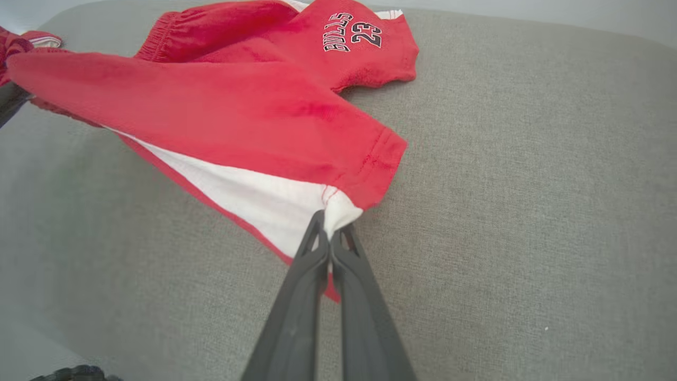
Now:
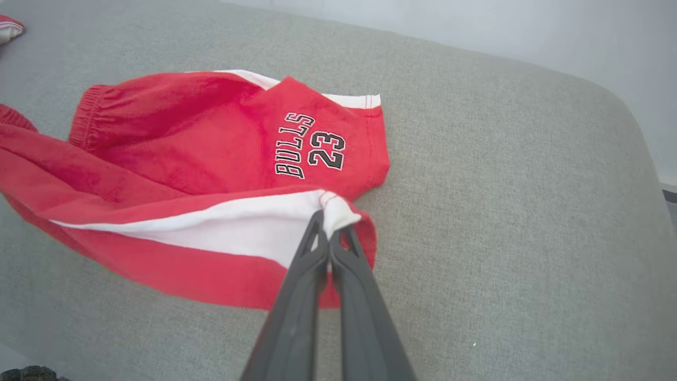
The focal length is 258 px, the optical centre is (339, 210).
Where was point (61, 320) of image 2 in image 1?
[105, 312]
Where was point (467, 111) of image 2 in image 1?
[512, 76]
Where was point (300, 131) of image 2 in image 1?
moved
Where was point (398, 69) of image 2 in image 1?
[430, 40]
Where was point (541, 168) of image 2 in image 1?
[605, 129]
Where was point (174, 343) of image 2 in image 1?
[215, 332]
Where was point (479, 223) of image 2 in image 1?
[540, 193]
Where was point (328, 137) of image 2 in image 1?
moved
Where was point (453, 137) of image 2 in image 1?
[499, 103]
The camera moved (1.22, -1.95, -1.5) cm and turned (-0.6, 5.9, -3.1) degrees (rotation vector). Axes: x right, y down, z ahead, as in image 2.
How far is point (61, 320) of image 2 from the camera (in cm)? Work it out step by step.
In image 1: (105, 312)
Lens distortion: too large to triangulate
Depth: about 20.5 cm
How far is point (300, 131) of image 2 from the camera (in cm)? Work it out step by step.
In image 1: it moved, so can't triangulate
Depth: about 23.3 cm
